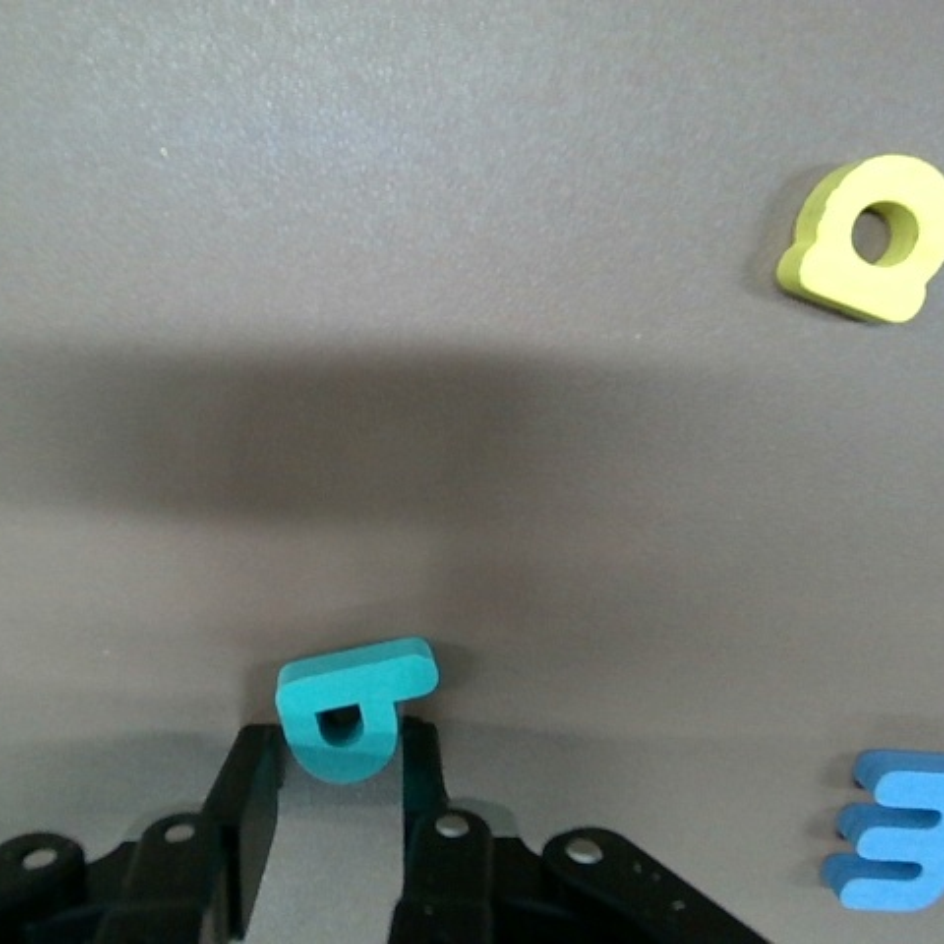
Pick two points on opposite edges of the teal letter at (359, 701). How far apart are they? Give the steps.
True span ≈ 2.5 cm
Edge pixels: (349, 650), (375, 774)
Span in the image = sqrt((375 - 349)^2 + (774 - 650)^2) = 127 px
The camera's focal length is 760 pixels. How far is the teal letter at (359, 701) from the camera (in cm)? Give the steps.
Depth = focal length * true span / span in the image = 760 * 2.5 / 127 = 15.0 cm
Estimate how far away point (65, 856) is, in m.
0.109
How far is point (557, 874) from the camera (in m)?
0.106
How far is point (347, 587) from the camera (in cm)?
14.5
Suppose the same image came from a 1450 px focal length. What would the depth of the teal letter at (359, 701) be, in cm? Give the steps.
Depth = focal length * true span / span in the image = 1450 * 2.5 / 127 = 28.5 cm
